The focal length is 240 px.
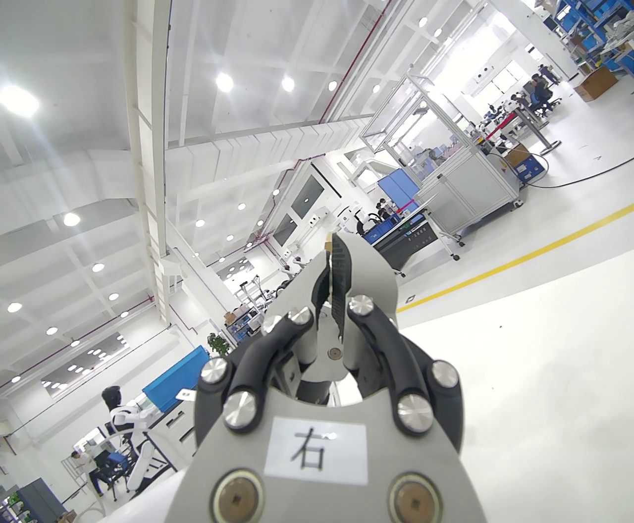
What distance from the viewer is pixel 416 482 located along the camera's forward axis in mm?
53

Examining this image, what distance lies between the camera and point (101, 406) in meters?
4.898

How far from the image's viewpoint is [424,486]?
0.052 m

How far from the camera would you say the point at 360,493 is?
0.051 meters

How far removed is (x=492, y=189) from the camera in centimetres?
246.8

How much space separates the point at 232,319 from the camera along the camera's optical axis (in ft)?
15.234

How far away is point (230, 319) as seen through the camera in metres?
4.629

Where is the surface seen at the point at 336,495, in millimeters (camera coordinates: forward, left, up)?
(51, -5, -61)

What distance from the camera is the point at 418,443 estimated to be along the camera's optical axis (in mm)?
60

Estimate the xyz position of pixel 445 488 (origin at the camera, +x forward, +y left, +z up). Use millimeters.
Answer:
(52, -32, -61)

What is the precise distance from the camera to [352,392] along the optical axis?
0.572 metres
